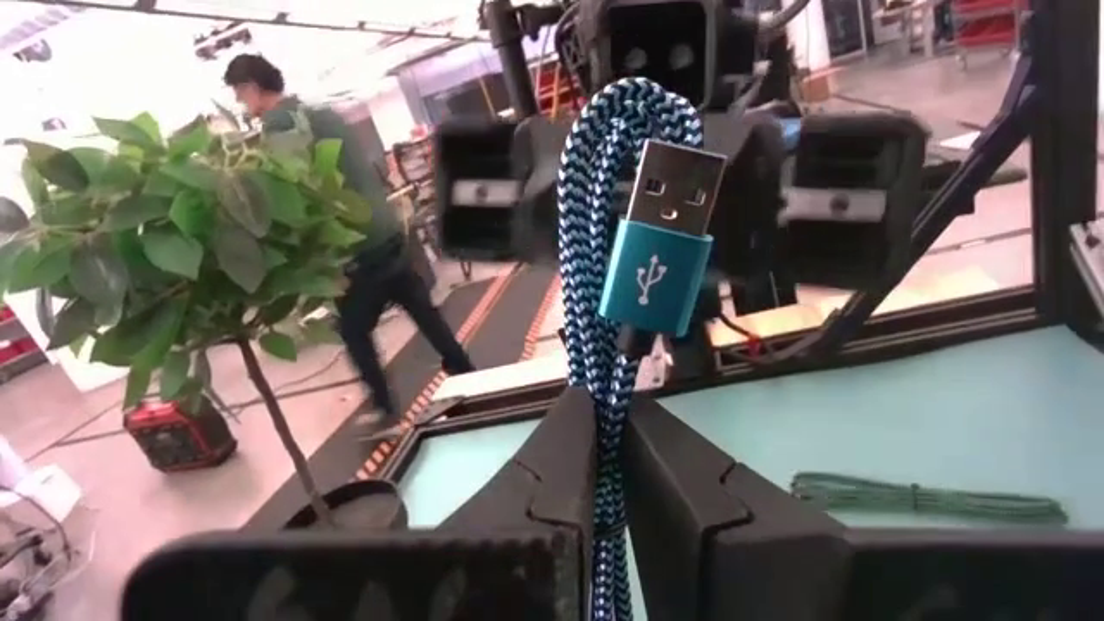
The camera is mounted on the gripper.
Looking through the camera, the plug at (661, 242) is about 9 cm away.
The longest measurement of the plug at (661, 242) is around 3 cm.
